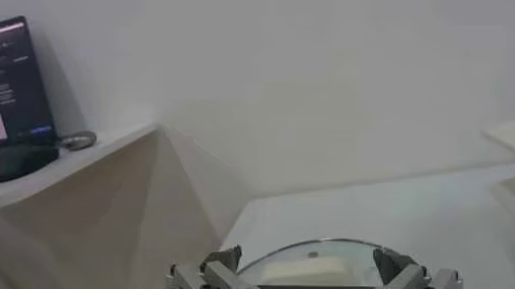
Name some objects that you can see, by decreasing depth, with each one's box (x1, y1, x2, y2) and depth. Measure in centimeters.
- black computer mouse: [58, 131, 97, 151]; 57.8 cm
- glass pot lid: [238, 239, 386, 287]; 46.4 cm

